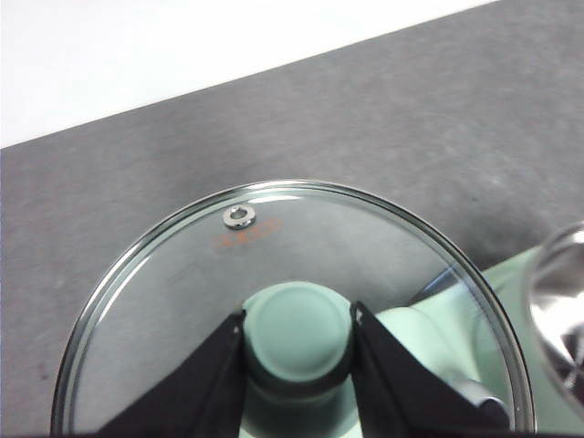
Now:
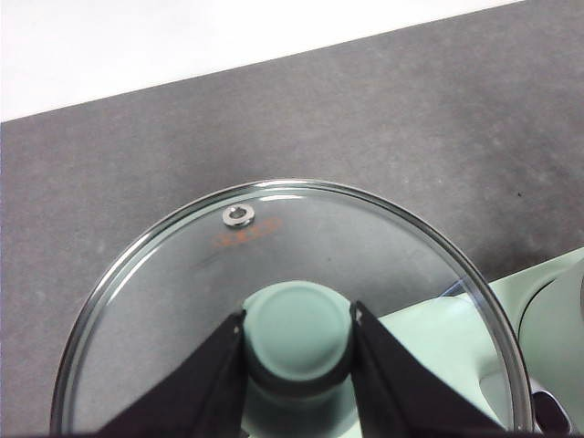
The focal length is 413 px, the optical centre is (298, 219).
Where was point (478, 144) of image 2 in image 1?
[432, 152]
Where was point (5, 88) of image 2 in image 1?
out of view
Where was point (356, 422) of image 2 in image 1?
moved
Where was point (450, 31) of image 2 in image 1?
[399, 44]
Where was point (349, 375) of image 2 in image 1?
on the gripper
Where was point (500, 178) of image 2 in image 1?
[455, 184]
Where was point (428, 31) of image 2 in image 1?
[377, 45]
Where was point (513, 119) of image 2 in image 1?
[464, 125]
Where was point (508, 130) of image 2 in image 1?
[460, 136]
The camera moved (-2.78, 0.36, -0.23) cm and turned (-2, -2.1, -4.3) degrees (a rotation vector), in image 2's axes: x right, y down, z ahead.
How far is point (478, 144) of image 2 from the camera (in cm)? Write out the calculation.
Same point in image 1: (432, 152)
Lens distortion: small
Corrected for the turn = (432, 152) rotated by (2, 2.1, 4.3) degrees = (455, 147)
Shift in x = 455 - 478 = -23 px
Pixels from centre = 455 - 298 = 157 px
Depth = (focal length * move right - pixels from centre * move ahead) / shift = (413 * (-2.78) - 157 * (-0.23)) / (-23) = (-1148.14 - (-36.11)) / (-23) = -1112.03 / (-23) = 48.3 cm
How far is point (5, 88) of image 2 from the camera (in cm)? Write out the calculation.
Same point in image 1: out of view, so can't triangulate
Estimated depth ~ 43.6 cm
